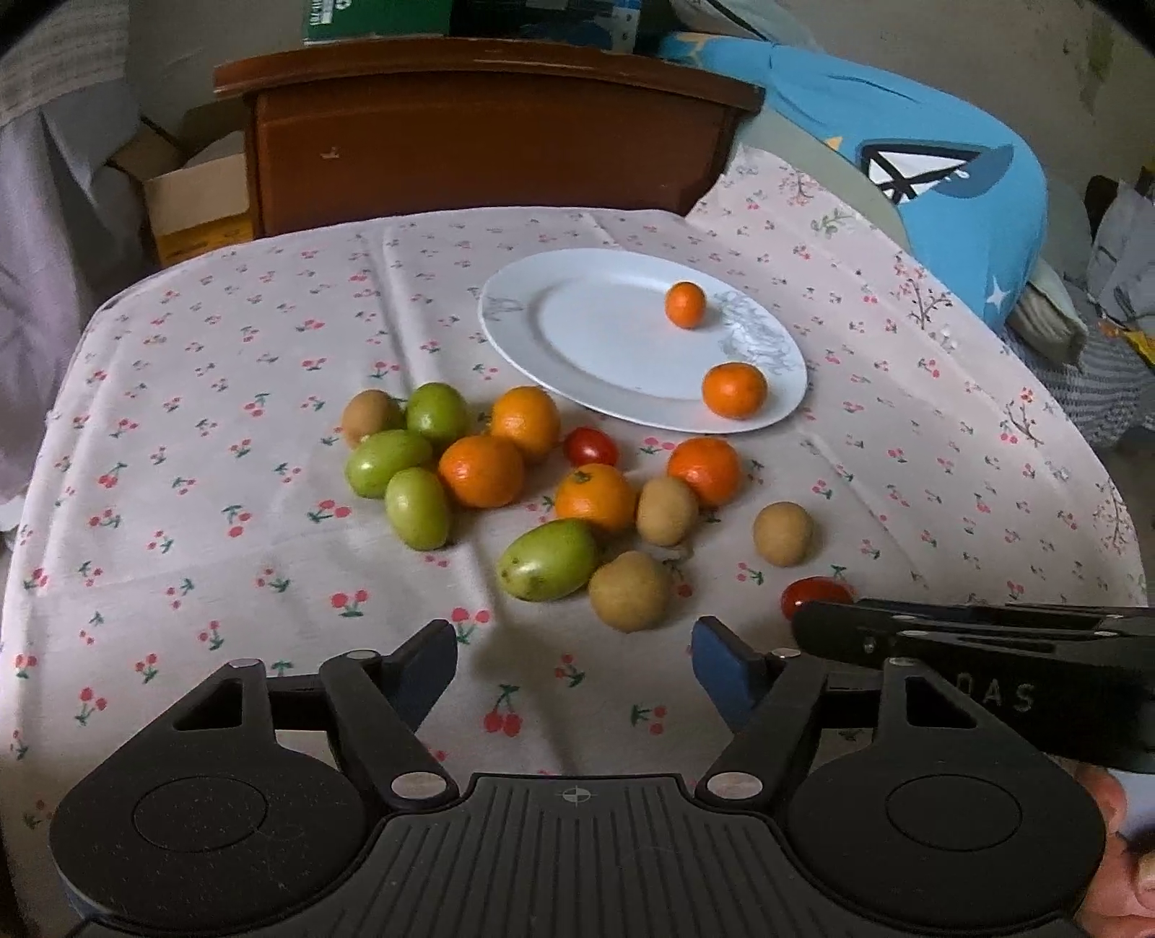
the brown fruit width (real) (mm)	29
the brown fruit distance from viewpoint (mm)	176
